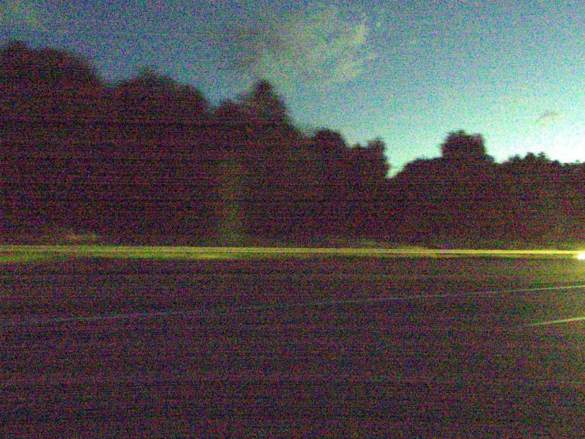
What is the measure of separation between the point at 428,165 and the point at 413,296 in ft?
216

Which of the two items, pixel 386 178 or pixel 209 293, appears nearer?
pixel 209 293

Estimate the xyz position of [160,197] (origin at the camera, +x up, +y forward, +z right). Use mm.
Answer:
(2472, 54997, -15898)

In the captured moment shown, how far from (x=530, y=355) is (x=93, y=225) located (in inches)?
2001

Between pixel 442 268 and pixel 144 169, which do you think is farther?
pixel 144 169

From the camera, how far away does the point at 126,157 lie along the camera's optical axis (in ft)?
166

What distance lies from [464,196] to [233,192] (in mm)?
53380

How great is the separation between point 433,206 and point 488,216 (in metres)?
8.06

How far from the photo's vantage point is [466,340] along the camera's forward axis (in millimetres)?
6991

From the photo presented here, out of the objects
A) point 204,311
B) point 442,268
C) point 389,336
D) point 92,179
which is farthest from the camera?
point 92,179

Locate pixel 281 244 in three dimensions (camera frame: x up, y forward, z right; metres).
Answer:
(-2.06, 39.89, -0.99)

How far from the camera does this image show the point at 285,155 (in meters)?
56.2

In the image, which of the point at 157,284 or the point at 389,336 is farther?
the point at 157,284

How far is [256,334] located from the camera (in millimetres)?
6936

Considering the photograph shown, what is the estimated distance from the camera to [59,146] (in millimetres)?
44096

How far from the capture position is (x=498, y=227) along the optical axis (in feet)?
243

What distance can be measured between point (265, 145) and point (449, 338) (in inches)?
1940

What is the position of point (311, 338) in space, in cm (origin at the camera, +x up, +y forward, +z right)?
(-168, 677, 27)

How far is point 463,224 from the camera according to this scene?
70.6 metres

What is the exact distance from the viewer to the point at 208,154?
174 feet

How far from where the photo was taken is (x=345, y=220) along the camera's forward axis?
68621 mm

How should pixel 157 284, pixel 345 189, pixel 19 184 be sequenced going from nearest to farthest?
pixel 157 284 < pixel 19 184 < pixel 345 189

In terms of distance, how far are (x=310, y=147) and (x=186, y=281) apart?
172 feet
